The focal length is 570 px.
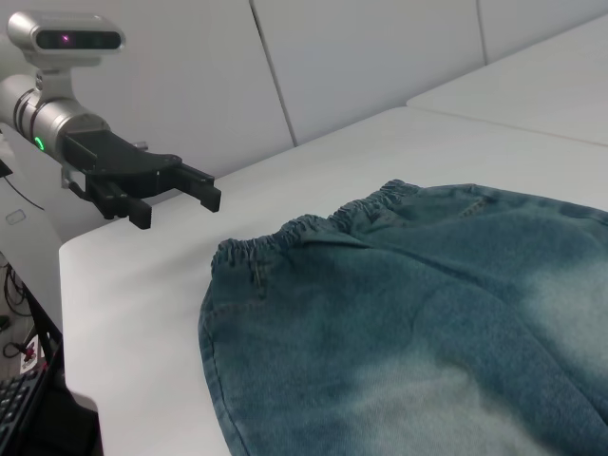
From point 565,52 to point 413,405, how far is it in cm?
80.0

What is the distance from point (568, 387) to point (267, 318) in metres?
0.252

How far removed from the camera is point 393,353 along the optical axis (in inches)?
15.87

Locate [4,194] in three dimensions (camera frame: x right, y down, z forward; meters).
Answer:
(-0.573, -0.066, 1.088)

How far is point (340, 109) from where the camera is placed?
37.44 inches

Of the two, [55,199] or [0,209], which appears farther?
[0,209]

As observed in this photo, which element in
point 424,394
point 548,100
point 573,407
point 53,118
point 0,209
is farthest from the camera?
point 0,209

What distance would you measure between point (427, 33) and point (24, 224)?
32.58 inches

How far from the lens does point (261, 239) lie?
1.946ft

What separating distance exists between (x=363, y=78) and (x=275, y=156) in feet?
0.639

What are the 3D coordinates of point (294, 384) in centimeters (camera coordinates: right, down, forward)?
(-1.1, 10.9, 40.7)

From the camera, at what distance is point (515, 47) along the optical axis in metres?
1.037

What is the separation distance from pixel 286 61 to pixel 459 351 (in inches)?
25.01

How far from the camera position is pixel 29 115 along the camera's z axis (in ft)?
1.791

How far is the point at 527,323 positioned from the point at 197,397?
0.244 meters

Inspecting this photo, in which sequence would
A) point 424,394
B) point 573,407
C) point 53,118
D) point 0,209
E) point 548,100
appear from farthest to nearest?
1. point 0,209
2. point 548,100
3. point 53,118
4. point 424,394
5. point 573,407

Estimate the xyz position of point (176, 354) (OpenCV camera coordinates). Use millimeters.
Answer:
(-115, 107, 495)

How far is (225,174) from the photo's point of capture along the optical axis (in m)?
0.922

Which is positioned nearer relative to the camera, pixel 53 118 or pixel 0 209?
pixel 53 118

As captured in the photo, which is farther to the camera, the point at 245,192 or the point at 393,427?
the point at 245,192

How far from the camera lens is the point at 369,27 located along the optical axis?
0.922 metres

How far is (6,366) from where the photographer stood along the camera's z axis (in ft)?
6.244

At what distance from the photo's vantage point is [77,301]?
2.142 feet
